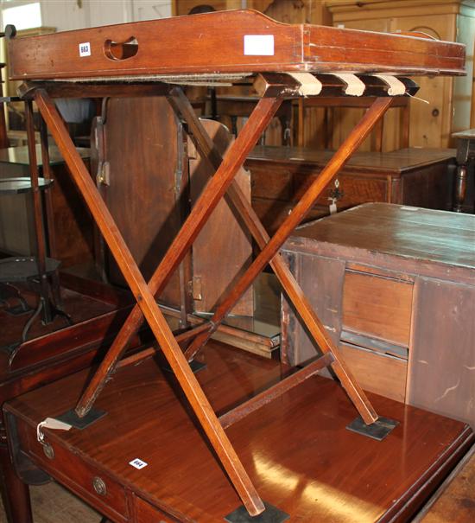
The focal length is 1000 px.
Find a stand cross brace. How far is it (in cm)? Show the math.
Location: (166, 269)
Endpoints: (45, 92), (252, 514)
Span in pixels = sqrt((252 - 45)^2 + (514 - 92)^2) = 470 px
True span: about 80.0 cm
Depth = focal length * true span / span in pixels = 1000 * 80.0 / 470 = 170.2 cm
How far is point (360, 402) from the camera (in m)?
1.935
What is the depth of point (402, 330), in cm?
193.7
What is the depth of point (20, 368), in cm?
223.1
